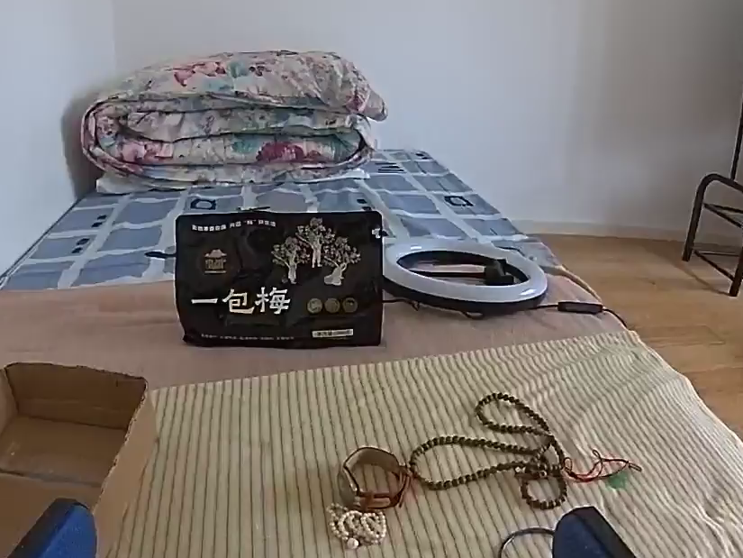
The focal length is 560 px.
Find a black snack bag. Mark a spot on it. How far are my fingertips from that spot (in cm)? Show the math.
Where the fingertips would meet: at (317, 495), depth ~ 13.1 cm
Black snack bag: at (269, 279), depth ~ 62.0 cm
Ahead = object depth - fingertip depth = 62.0 - 13.1 = 48.9 cm
Right of the fingertips ~ -5.5 cm
Down from the fingertips ~ -11.5 cm
Distance = sqrt(ahead**2 + right**2 + down**2) = sqrt(48.9**2 + (-5.5)**2 + (-11.5)**2) = 50.5 cm
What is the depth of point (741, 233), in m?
1.92
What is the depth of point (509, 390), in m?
0.55
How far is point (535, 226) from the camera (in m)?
1.98
